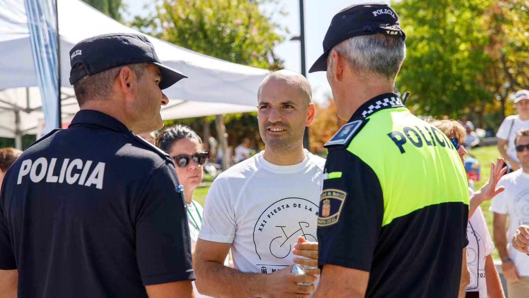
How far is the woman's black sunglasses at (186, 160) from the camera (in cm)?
359.6
